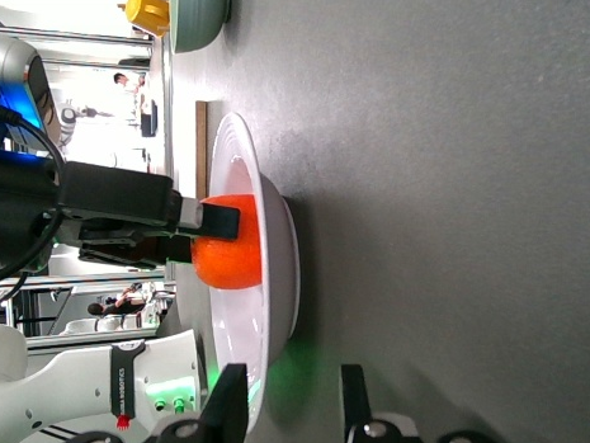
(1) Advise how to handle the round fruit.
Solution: Grip it gently but securely around its sides so it isn't crushed or dropped.
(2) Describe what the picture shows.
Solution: In a sideways view of a grey tabletop, a black robot gripper is at an orange in a white bowl, with another robot arm and people in the background.
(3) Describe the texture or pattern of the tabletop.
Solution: Grey with fine speckles
(4) What's the camera depth reading for the spot at pixel 467,204 in cm?
Solution: 15.3 cm.
